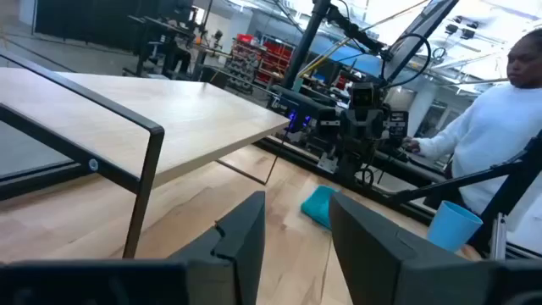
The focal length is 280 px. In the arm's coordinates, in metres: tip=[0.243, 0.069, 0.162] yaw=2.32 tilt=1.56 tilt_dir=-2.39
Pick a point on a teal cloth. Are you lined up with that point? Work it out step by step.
Teal cloth: pixel (315, 207)
Where the gripper would land if lowered vertically: below the image
Gap right in the image: about 0.139 m
Gap up in the image: about 0.355 m
Image right, in the arm's axes = (cos(yaw), sin(yaw)) = (cos(2.32), sin(2.32)) = (-0.681, 0.732)
Image up, in the arm's axes = (-sin(yaw), cos(yaw)) = (-0.732, -0.681)
Move = gap right * image right + gap up * image up = 0.139 * (-0.681, 0.732) + 0.355 * (-0.732, -0.681) = (-0.355, -0.140) m
Goal = tip + move = (0.243, 0.069) + (-0.355, -0.140) = (-0.112, -0.071) m
Distance to move = sqrt((-0.355)^2 + (-0.140)^2) = 0.382 m
Lined up (within 0.02 m)? 0.382 >= 0.02, so no
